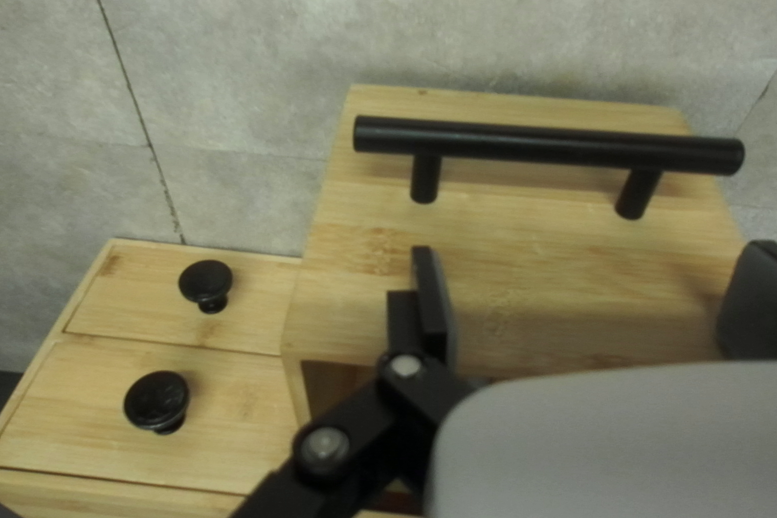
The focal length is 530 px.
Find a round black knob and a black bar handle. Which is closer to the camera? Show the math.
Round black knob: pixel (206, 281), depth ≈ 30.7 cm
Black bar handle: pixel (543, 144), depth ≈ 17.5 cm
Comparison: 17.5 < 30.7
Closer: black bar handle
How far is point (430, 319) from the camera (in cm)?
11.5
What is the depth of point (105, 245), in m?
0.35
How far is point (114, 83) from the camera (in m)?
0.28
